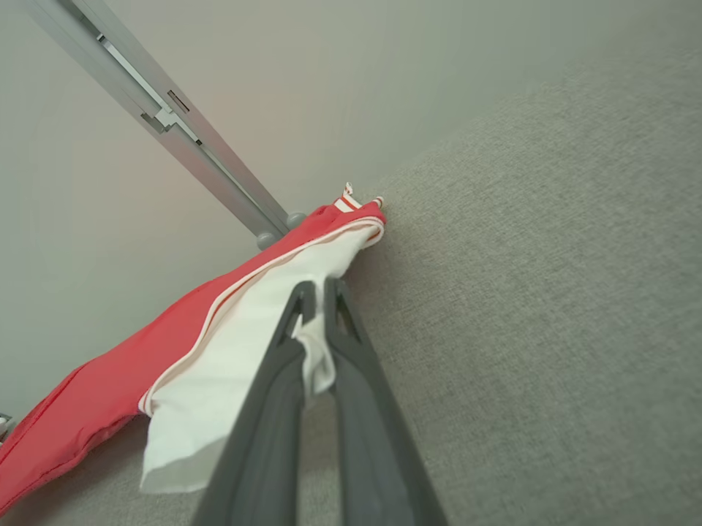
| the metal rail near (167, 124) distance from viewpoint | 49.9 centimeters |
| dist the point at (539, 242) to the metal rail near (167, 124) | 51.5 centimeters |
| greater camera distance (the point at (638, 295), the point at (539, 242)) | The point at (539, 242) |
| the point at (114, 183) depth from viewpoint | 53.5 centimeters |
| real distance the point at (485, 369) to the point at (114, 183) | 60.2 centimeters |
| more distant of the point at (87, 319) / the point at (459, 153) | The point at (87, 319) |
